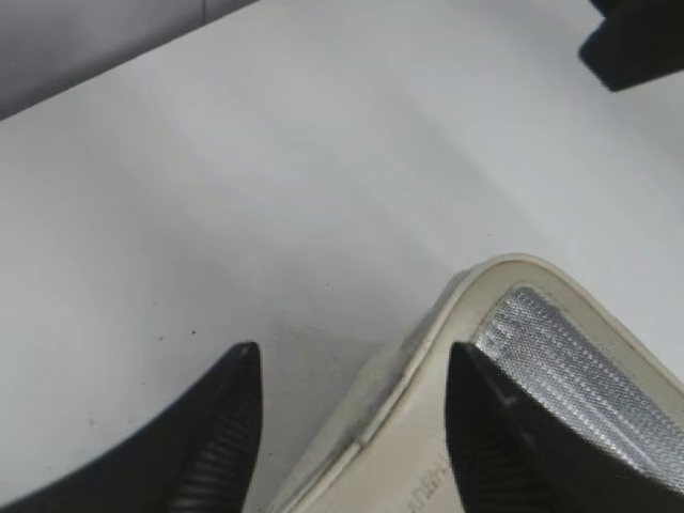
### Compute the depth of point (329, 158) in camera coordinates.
Roughly 408mm

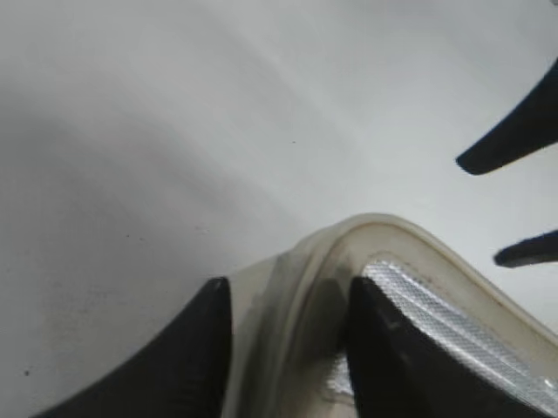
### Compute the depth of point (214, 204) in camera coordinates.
Roughly 275mm

